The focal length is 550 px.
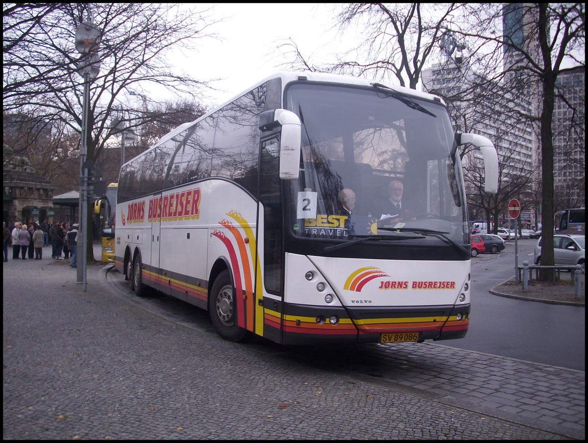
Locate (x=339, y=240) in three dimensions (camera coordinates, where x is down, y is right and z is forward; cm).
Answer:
(22, 54, 649)

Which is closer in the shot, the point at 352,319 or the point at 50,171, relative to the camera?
the point at 352,319

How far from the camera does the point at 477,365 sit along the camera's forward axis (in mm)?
7574

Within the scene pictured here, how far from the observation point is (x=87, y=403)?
5324 millimetres

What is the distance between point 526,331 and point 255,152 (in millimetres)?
6270

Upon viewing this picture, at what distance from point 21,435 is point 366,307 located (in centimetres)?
380

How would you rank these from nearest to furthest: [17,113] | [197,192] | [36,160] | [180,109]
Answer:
[197,192], [17,113], [180,109], [36,160]

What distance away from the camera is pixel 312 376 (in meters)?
6.70

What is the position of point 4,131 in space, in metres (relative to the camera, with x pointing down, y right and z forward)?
(-2.31, -7.41, 14.00)

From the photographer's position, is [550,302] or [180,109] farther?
[180,109]

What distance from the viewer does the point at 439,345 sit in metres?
9.16

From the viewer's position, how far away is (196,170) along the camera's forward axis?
10.2m

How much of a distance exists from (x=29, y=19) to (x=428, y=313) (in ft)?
24.4

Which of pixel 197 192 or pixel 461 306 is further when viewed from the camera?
pixel 197 192

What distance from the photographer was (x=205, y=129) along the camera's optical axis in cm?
1017

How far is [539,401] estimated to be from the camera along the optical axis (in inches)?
233

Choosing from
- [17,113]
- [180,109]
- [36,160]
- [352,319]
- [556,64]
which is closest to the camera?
[352,319]

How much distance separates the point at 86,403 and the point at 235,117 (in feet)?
16.3

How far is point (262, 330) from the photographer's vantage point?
719cm

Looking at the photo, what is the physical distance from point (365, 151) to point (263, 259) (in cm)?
193

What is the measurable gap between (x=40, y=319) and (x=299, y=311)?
605 cm

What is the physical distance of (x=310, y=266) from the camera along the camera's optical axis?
6445mm

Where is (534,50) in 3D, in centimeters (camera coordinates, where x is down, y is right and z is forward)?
(-502, 707, 1605)
